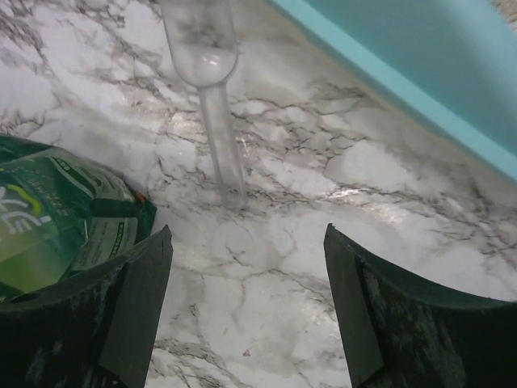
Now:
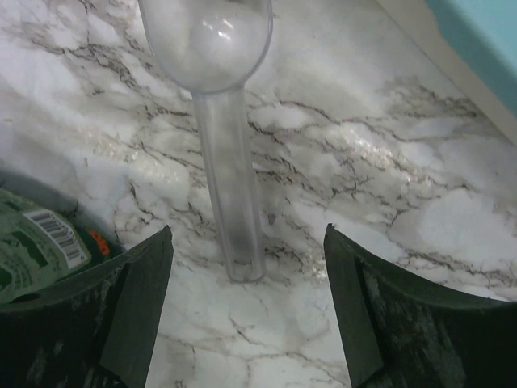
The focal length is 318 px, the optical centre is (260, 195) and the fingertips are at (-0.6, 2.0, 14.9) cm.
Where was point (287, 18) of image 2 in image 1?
[248, 54]
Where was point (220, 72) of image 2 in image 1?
[212, 77]
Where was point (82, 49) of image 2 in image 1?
[130, 80]
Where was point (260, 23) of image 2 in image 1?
[232, 56]
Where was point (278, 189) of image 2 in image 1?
[252, 151]
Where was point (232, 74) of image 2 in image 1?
[218, 77]
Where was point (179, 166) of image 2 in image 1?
[189, 143]
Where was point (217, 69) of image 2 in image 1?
[210, 76]
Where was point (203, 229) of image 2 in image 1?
[205, 183]
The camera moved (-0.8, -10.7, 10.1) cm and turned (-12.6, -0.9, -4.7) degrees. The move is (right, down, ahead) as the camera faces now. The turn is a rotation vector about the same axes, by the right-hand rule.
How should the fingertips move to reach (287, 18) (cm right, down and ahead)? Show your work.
Match in image 1: (248, 54)
Lens distortion: small
Without the rotation = (248, 54) rotated by (12.6, 0.9, 4.7) degrees = (268, -41)
Parallax in y = -41 - 18 = -59 px
Pixels from centre = -41 - 195 = -236 px
Depth = (focal length * move down - pixels from centre * move ahead) / parallax = (318 * (-10.7) - (-236) * 10.1) / (-59) = (-3402.6 - (-2383.6)) / (-59) = -1019 / (-59) = 17.3 cm
Right of the camera = (x - centre x) * depth / focal length = (287 - 260) * 17.3 / 318 = 1.5 cm
Down from the camera = (y - centre y) * depth / focal length = (18 - 195) * 17.3 / 318 = -9.6 cm
Offset = (right, down, depth) - fingertips = (1.5, -9.6, 17.3) - (-0.6, 2.0, 14.9) = (2.1, -11.6, 2.4) cm
If I closed now, would that point be between the fingertips? no
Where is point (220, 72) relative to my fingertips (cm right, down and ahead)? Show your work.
Match in image 1: (212, 77)
Lens distortion: small
Without the rotation = (212, 77) rotated by (12.6, 0.9, 4.7) degrees = (226, -15)
Parallax in y = -15 - 72 = -87 px
Pixels from centre = -15 - 195 = -210 px
Depth = (focal length * move down - pixels from centre * move ahead) / parallax = (318 * (-10.7) - (-210) * 10.1) / (-87) = (-3402.6 - (-2121)) / (-87) = -1281.6 / (-87) = 14.7 cm
Right of the camera = (x - centre x) * depth / focal length = (220 - 260) * 14.7 / 318 = -1.8 cm
Down from the camera = (y - centre y) * depth / focal length = (72 - 195) * 14.7 / 318 = -5.7 cm
Offset = (right, down, depth) - fingertips = (-1.8, -5.7, 14.7) - (-0.6, 2.0, 14.9) = (-1.2, -7.7, -0.2) cm
If I closed now, would that point be between the fingertips? no
